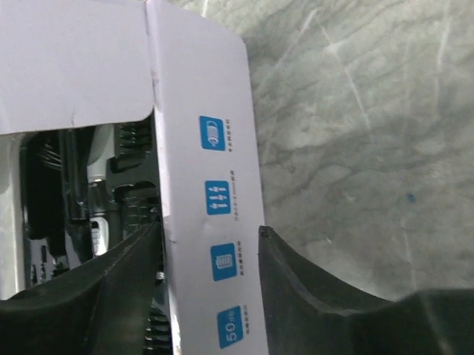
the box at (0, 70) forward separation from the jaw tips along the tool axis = 1.4 cm.
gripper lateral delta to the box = 6.3 cm to the left.
